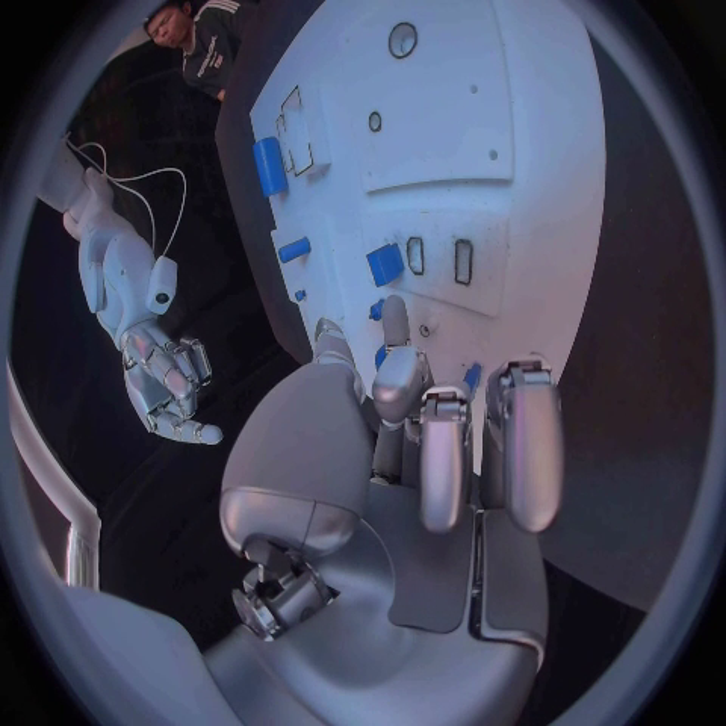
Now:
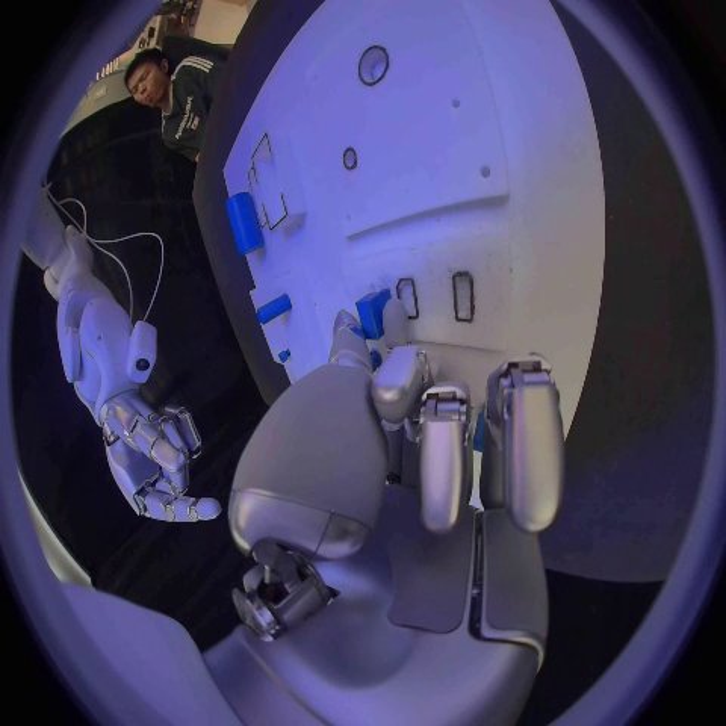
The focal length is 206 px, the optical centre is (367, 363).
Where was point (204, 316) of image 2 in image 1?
[222, 252]
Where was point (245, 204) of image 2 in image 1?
[272, 149]
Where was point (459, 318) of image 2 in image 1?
[458, 280]
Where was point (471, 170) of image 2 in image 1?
[481, 151]
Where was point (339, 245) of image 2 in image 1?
[359, 198]
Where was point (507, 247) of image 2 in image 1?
[507, 225]
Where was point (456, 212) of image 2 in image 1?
[464, 186]
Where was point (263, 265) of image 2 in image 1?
[286, 207]
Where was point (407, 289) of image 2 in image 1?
[416, 247]
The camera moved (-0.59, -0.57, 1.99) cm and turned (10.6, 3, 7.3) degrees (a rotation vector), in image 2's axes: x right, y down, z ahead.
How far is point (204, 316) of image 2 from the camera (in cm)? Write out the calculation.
Match in image 1: (222, 252)
Lens distortion: too large to triangulate
Depth ≈ 66.2 cm
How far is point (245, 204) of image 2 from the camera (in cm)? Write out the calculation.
Match in image 1: (272, 149)
Lens distortion: too large to triangulate
Depth ≈ 18.5 cm
